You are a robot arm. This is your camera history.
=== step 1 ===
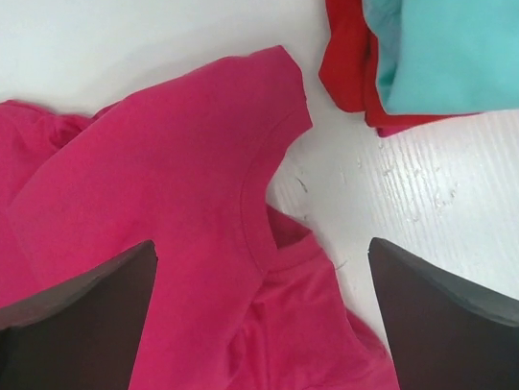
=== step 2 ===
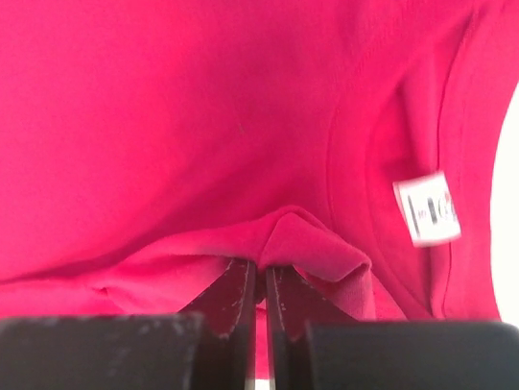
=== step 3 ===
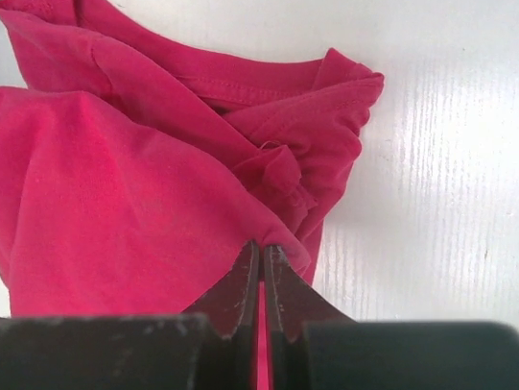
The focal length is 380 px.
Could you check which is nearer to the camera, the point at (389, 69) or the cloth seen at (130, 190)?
the cloth seen at (130, 190)

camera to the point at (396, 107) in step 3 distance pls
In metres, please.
approx. 0.197 m

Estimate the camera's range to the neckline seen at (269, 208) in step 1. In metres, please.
approx. 0.277 m

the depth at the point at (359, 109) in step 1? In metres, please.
approx. 0.231 m

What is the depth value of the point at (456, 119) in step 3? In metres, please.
approx. 0.190 m

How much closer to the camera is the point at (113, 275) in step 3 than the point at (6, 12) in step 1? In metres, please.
0.132 m

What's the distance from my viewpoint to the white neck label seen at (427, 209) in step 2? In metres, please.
approx. 0.149 m

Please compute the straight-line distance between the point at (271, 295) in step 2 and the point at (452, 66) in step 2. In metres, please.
approx. 0.124 m

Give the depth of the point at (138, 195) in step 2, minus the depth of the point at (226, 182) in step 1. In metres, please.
-0.070 m

